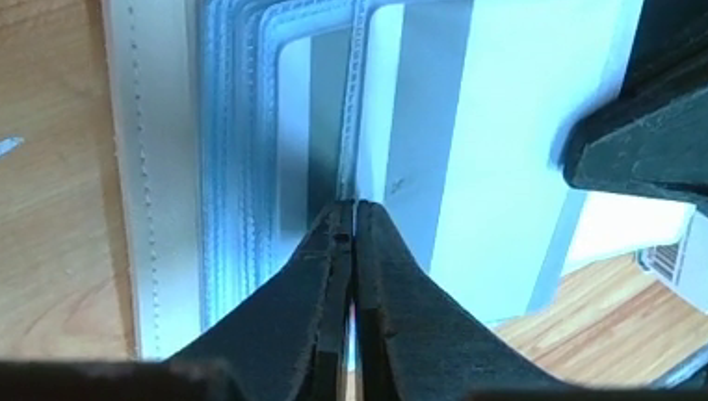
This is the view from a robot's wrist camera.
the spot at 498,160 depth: 16 cm
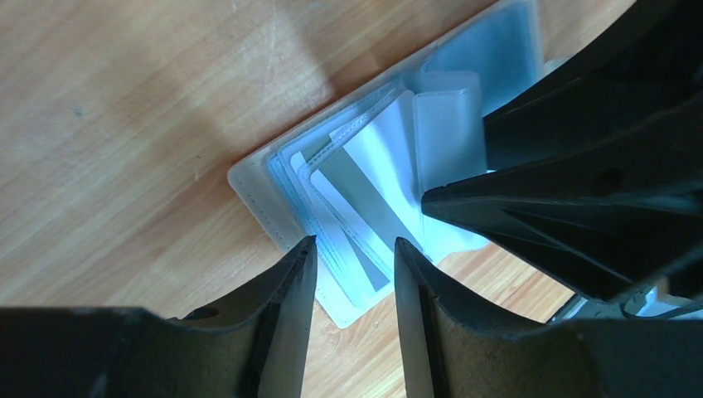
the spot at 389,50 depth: 15 cm
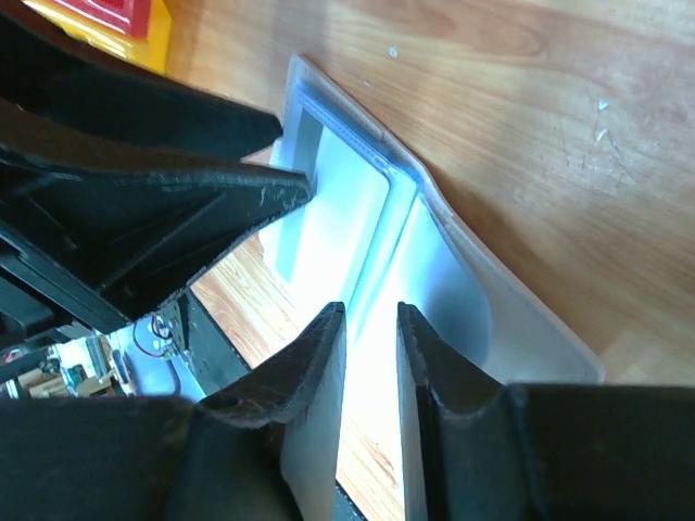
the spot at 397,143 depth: 15 cm
